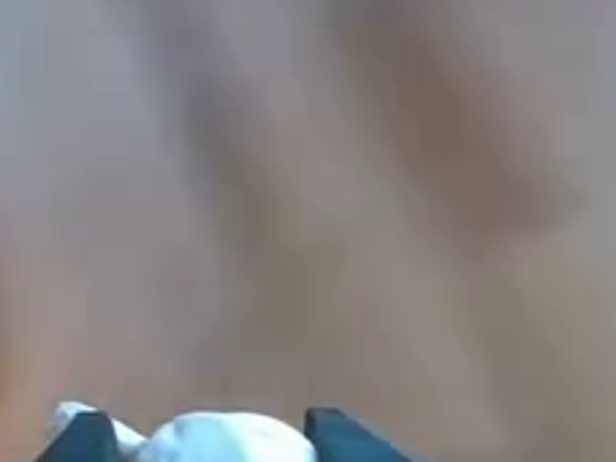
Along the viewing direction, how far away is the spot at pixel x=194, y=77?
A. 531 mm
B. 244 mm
B
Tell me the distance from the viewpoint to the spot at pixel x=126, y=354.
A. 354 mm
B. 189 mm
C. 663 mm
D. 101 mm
B
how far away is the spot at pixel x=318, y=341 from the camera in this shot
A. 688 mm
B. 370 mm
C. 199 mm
C
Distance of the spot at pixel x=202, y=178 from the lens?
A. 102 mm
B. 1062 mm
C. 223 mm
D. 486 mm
C
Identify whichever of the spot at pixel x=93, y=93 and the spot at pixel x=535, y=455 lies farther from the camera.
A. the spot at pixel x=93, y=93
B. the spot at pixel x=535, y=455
A
